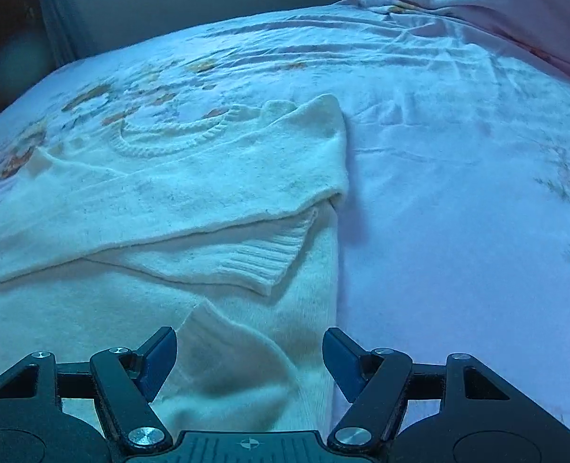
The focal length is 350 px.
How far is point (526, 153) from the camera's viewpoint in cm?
27.4

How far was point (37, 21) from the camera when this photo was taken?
1.460m

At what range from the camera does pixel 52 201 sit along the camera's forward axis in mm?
306

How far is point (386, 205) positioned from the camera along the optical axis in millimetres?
241

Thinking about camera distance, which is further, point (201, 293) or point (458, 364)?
point (201, 293)

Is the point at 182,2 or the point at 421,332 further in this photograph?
the point at 182,2

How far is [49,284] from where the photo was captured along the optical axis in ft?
0.738

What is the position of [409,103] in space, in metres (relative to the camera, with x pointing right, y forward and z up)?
(0.137, 0.351, 0.139)

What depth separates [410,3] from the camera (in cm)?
65.2

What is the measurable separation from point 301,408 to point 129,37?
2.081 metres

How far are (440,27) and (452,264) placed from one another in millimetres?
604

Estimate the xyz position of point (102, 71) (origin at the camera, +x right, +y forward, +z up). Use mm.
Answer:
(-511, 842, 472)

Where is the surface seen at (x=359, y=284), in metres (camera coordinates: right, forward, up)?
(0.043, 0.196, -0.030)

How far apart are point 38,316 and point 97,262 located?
0.204ft

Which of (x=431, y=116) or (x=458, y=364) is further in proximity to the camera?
(x=431, y=116)

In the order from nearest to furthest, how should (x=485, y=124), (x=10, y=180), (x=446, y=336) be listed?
1. (x=446, y=336)
2. (x=485, y=124)
3. (x=10, y=180)

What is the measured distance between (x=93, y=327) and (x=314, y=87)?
0.355m

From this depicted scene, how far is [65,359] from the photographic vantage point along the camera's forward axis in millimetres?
178

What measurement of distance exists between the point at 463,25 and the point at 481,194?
51.8cm

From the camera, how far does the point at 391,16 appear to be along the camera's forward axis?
2.267ft

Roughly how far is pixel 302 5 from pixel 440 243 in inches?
69.28

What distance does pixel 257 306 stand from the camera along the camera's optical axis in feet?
0.637

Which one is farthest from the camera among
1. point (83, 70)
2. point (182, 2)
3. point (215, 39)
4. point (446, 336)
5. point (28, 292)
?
point (182, 2)
